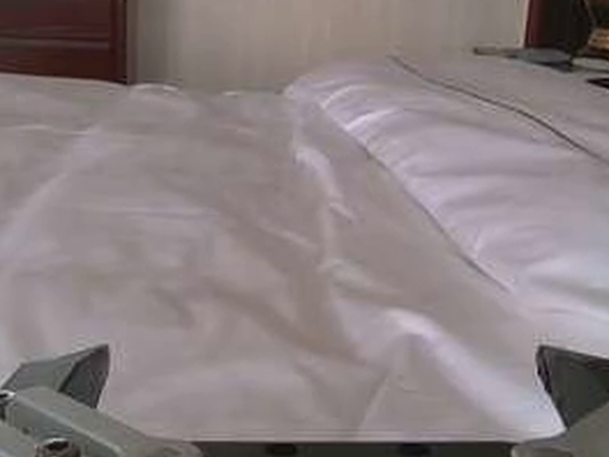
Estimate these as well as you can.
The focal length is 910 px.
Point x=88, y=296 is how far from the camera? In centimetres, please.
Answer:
Seen from the camera, point x=88, y=296 lies at a depth of 69.2 cm.
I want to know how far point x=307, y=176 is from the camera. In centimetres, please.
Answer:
The distance between the lens and point x=307, y=176 is 105.2 cm.
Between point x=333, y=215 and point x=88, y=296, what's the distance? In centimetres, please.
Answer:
Point x=333, y=215 and point x=88, y=296 sit about 30.2 cm from each other.
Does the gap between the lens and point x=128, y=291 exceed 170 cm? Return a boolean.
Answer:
False
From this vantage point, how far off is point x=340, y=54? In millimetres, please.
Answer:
Measured from the camera, point x=340, y=54 is 3590 mm away.
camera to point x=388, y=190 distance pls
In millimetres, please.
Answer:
The depth of point x=388, y=190 is 1018 mm.
